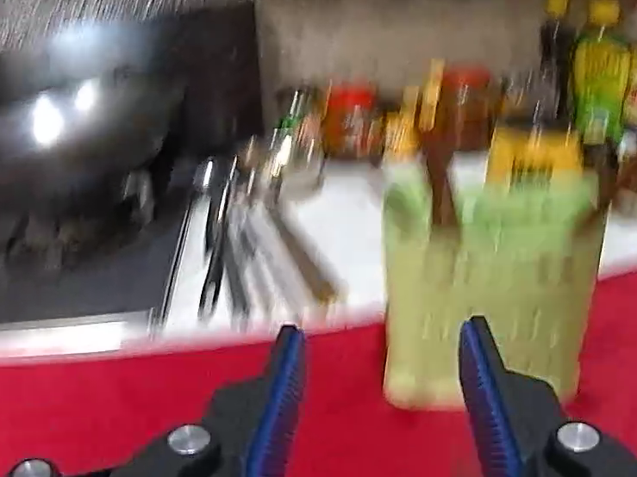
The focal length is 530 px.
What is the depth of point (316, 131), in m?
0.757
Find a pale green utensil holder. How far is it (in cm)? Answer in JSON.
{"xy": [517, 267], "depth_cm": 30.4}
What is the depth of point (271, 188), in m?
0.671
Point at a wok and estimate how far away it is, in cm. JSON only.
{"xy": [90, 150], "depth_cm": 45.3}
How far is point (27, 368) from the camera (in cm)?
37.2
